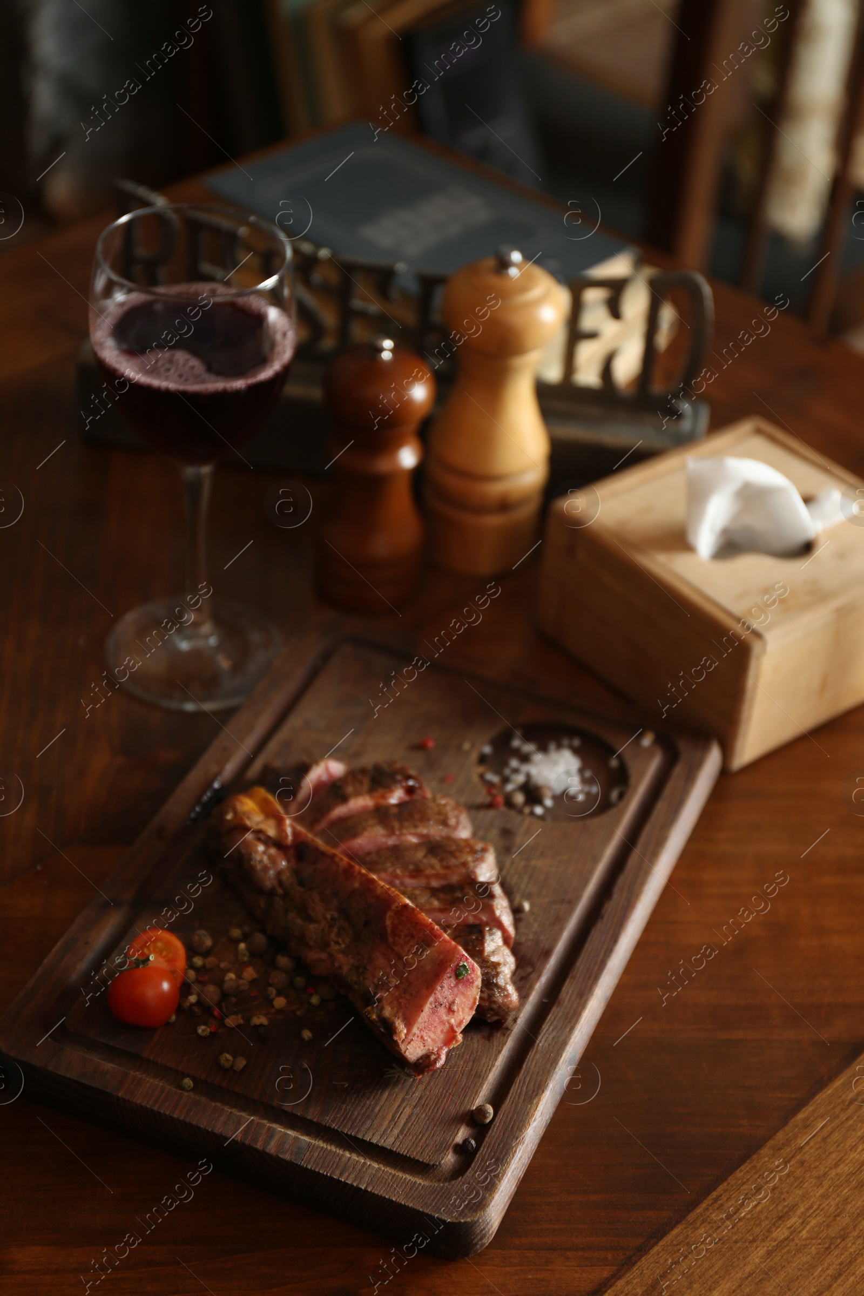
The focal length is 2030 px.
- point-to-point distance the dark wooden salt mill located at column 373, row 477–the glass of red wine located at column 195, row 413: 101mm
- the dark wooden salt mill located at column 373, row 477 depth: 857mm
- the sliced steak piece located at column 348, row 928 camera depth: 730mm
